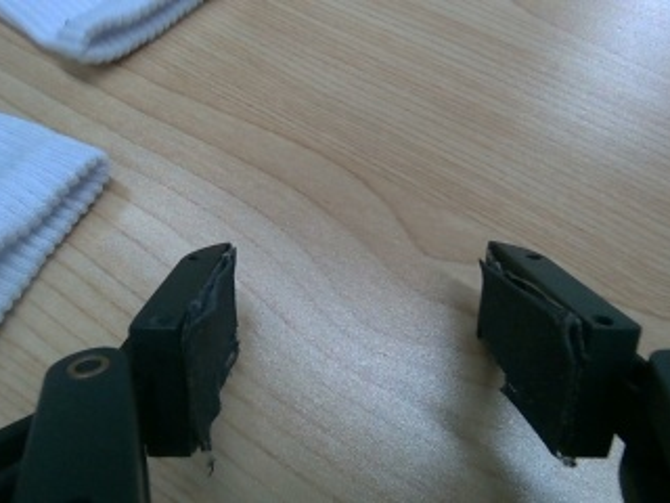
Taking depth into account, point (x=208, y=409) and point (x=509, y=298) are 0.06 meters apart.
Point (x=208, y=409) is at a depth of 0.07 meters.
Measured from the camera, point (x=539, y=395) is 0.08 meters away.
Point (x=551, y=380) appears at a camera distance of 0.07 meters.
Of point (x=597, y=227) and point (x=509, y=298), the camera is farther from point (x=597, y=227).
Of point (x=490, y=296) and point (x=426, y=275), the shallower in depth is point (x=490, y=296).
